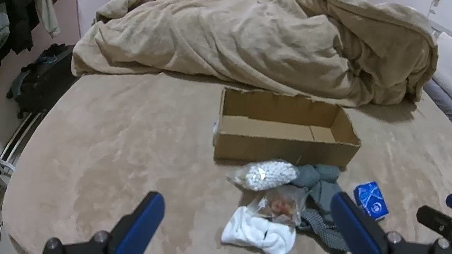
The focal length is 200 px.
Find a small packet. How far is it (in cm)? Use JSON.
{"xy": [281, 203], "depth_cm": 24.9}
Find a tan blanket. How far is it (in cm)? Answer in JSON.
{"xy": [311, 41], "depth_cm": 44.4}
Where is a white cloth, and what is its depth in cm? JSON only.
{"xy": [245, 229], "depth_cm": 23.9}
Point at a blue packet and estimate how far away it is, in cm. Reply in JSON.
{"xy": [368, 196], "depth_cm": 30.8}
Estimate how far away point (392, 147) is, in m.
0.45
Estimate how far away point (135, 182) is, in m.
0.28
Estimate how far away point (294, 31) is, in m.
0.45
